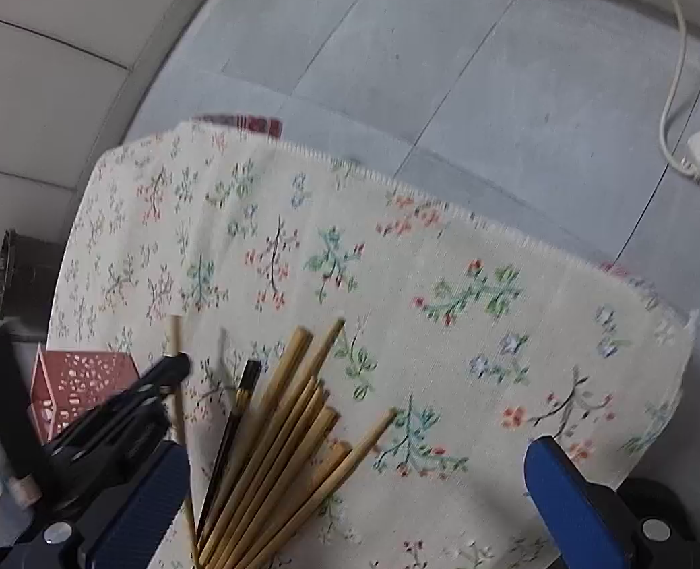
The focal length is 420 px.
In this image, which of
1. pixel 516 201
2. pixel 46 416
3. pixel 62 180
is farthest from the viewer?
pixel 62 180

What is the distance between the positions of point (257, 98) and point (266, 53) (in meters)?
0.120

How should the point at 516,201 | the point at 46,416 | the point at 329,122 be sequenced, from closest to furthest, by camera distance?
the point at 46,416, the point at 516,201, the point at 329,122

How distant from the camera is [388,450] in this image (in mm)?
208

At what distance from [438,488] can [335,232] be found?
0.510 ft

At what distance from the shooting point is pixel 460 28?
0.528m

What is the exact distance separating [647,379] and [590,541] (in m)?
0.117

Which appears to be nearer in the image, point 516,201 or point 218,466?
point 218,466

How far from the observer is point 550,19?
1.476ft

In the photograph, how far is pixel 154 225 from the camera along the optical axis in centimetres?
38.0

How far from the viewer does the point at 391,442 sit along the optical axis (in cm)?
20.8

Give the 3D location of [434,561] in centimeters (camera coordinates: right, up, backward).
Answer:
(4.5, -14.4, -18.0)

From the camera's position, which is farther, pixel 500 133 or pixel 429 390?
pixel 500 133

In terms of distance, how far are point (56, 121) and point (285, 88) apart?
2.514 feet

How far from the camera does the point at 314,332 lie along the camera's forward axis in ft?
0.812

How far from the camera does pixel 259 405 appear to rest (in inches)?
10.35

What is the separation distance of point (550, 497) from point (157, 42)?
138.4 centimetres

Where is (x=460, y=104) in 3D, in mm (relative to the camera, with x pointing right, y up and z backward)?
(146, 247, -512)

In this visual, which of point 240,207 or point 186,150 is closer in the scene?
point 240,207

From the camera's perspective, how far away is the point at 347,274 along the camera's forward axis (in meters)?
0.239

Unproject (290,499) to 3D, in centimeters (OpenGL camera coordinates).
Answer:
(-4.0, -13.8, -24.0)

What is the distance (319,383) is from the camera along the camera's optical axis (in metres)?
0.242

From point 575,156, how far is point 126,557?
51.7 cm
